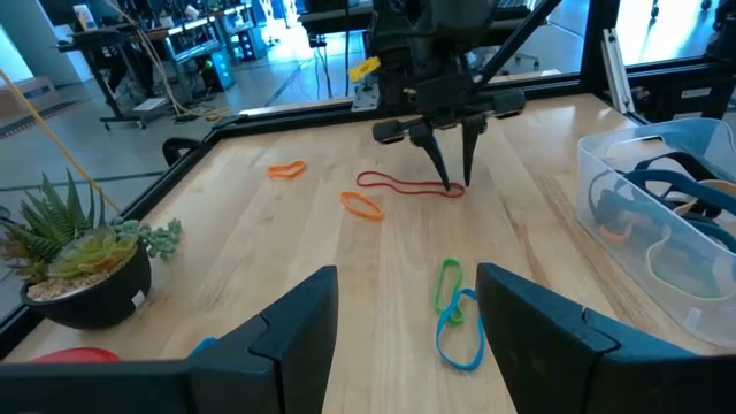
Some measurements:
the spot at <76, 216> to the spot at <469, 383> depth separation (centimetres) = 9.2
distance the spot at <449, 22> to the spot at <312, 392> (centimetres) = 38.6
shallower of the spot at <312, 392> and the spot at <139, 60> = spot at <312, 392>
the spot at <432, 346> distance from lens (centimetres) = 28.2
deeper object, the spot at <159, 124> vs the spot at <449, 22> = spot at <159, 124>
